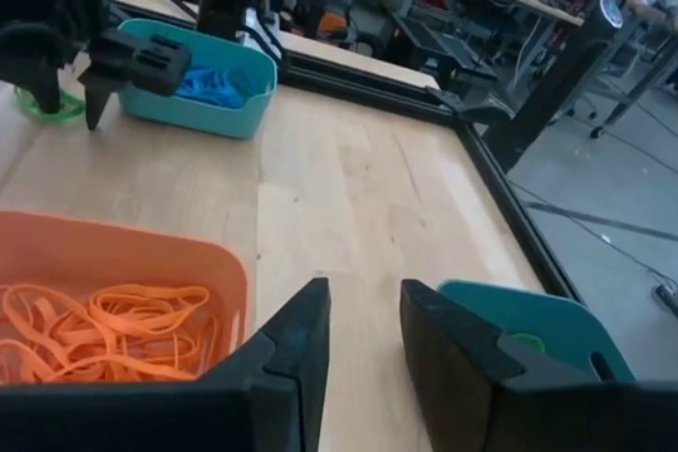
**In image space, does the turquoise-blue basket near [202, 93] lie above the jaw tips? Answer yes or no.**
yes

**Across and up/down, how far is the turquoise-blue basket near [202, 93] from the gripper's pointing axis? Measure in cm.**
14 centimeters left and 4 centimeters up

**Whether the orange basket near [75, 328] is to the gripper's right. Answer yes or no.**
no

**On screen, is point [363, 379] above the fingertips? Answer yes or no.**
no

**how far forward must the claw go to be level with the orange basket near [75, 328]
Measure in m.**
0.09 meters

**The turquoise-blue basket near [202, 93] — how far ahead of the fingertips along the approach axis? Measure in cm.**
34 centimeters

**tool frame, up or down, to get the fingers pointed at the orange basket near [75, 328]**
down

